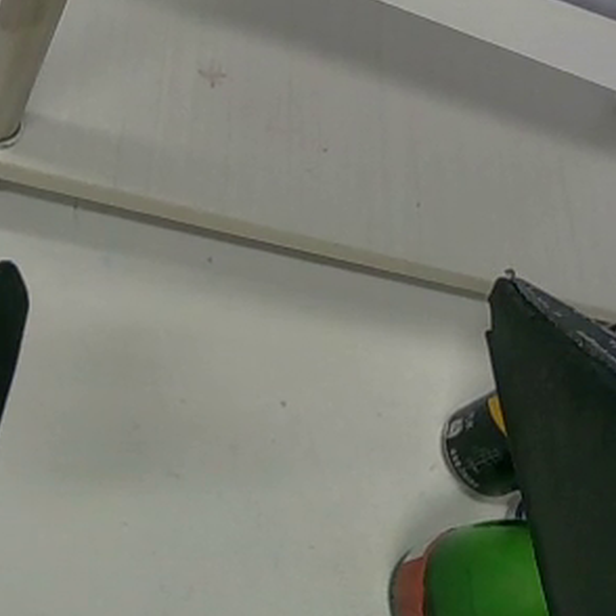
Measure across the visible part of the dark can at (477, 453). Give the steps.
Physical size: about 5.7 cm
Endpoints: (467, 405), (486, 498)
Size in the image = sqrt((486 - 467)^2 + (498 - 405)^2) = 95 px
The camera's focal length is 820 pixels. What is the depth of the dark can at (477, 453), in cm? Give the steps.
Distance from the camera = focal length * physical size / size in the image = 820 * 5.7 / 95 = 49.2 cm
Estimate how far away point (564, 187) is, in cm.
56.8
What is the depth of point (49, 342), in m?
0.43
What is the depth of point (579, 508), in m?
0.10
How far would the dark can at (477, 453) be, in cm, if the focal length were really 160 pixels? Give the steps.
Distance from the camera = focal length * physical size / size in the image = 160 * 5.7 / 95 = 9.6 cm
